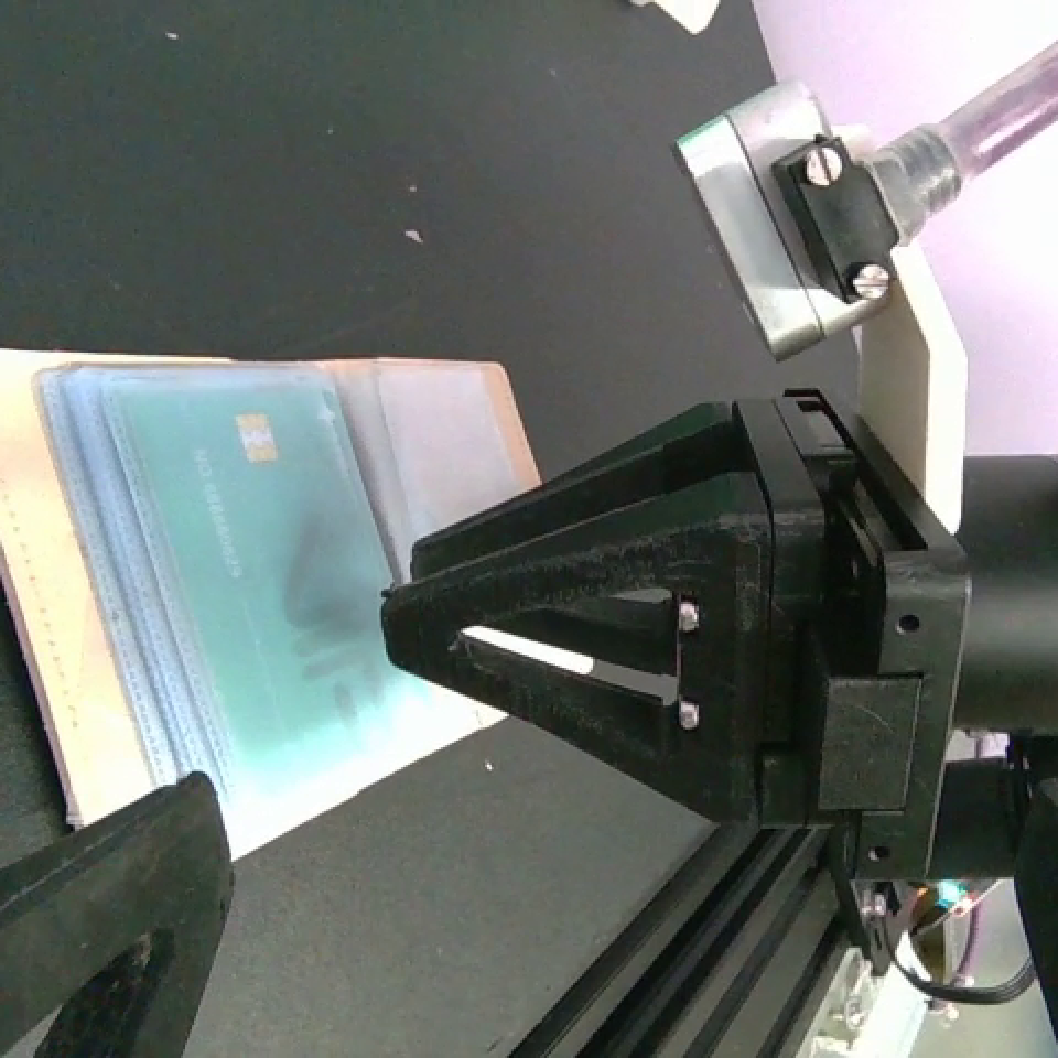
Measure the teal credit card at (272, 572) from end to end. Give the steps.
True size: about 9.1 cm
Edge pixels: (210, 368), (333, 768)
Size in pixels = sqrt((333 - 210)^2 + (768 - 368)^2) = 418 px
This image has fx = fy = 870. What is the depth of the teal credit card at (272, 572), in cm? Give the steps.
Distance = focal length * true size / size in pixels = 870 * 9.1 / 418 = 18.9 cm
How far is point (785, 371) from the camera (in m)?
0.527
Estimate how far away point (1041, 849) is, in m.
0.090
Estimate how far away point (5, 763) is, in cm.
14.4
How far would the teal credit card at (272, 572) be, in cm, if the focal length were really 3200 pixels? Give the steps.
Distance = focal length * true size / size in pixels = 3200 * 9.1 / 418 = 69.7 cm
